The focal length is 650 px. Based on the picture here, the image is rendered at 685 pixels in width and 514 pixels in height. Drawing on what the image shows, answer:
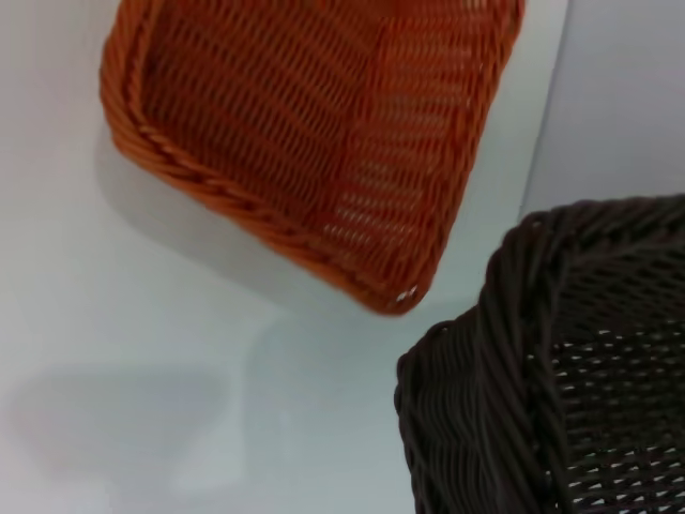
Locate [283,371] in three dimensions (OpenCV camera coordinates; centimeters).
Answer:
(-4.2, 7.1, 41.1)

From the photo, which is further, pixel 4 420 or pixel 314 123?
pixel 314 123

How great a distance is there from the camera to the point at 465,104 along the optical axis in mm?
404

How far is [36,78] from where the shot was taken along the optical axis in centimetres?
31.6

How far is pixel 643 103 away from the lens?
635 millimetres

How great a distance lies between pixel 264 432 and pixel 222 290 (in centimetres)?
9.4

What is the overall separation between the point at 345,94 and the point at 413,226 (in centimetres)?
10.4

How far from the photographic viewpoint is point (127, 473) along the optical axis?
13.76 inches

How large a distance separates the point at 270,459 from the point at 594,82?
17.93 inches

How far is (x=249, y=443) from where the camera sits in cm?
39.7

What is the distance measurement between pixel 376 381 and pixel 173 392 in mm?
152

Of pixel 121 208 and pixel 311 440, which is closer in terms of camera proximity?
pixel 121 208

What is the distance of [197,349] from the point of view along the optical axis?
37.2 centimetres

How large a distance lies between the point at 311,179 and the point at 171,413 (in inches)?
6.41

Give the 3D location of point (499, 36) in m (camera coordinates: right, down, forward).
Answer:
(0.094, -0.139, 0.409)

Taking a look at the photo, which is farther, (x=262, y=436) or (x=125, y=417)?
(x=262, y=436)

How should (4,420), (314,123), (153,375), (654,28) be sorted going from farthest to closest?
(654,28) > (314,123) > (153,375) > (4,420)

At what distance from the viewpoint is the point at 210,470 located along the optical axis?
38.0 cm

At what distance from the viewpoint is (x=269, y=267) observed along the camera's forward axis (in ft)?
1.32

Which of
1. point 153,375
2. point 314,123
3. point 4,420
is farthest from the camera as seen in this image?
point 314,123

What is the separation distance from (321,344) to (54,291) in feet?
0.56

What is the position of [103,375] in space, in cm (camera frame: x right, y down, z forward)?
(-12.8, 6.1, 34.0)

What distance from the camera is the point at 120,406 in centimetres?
34.5
